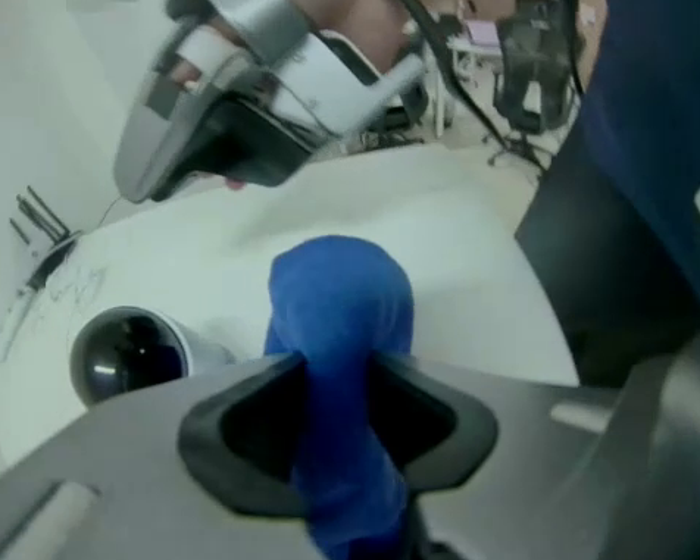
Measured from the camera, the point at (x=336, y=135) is 9.1 centimetres away.
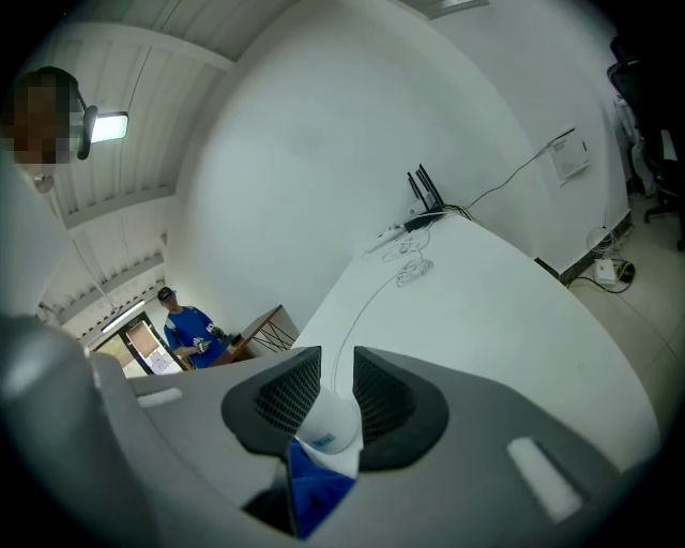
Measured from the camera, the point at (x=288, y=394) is 7.1 centimetres away.
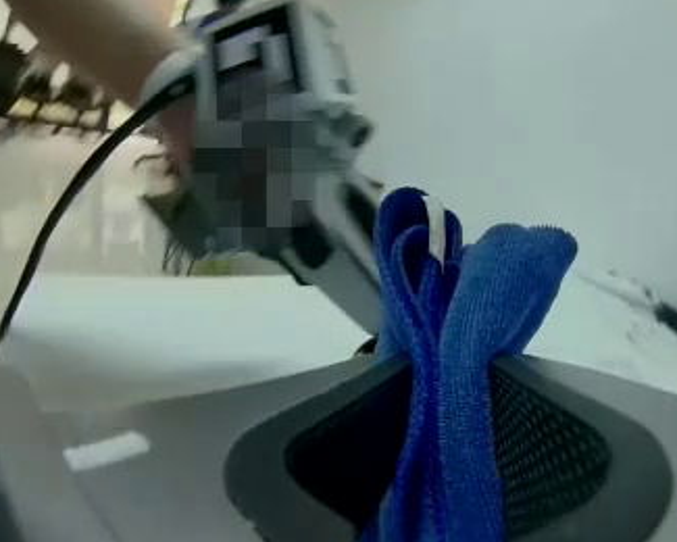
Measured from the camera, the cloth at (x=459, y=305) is 10.2 centimetres away.
